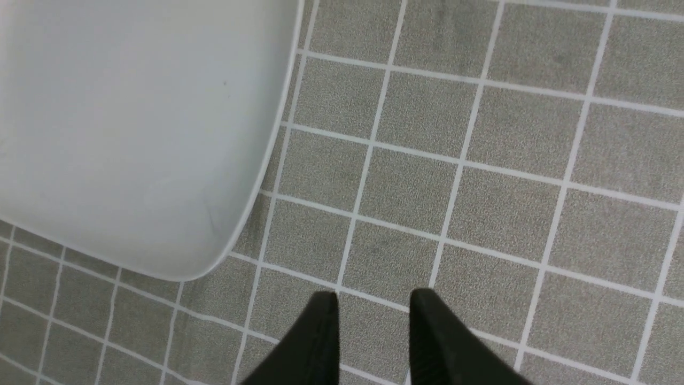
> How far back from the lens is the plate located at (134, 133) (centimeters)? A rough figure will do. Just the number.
30
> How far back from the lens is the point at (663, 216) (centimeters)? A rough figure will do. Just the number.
21
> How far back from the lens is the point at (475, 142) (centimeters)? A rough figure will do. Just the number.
24
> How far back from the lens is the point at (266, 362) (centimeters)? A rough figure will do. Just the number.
8
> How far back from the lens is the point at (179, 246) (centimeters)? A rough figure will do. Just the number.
29
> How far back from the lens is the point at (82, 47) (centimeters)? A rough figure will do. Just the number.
31
